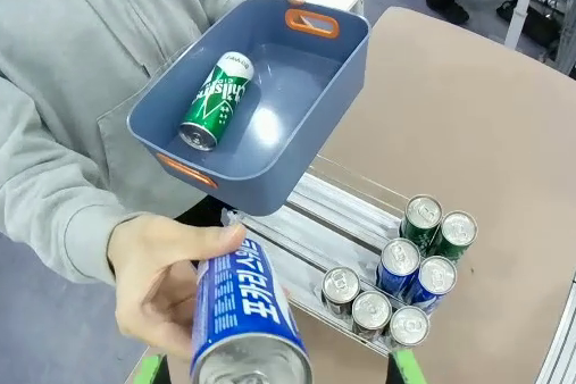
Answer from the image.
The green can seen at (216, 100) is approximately 2.0in in width.
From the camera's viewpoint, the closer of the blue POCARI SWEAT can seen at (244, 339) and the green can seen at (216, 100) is the blue POCARI SWEAT can.
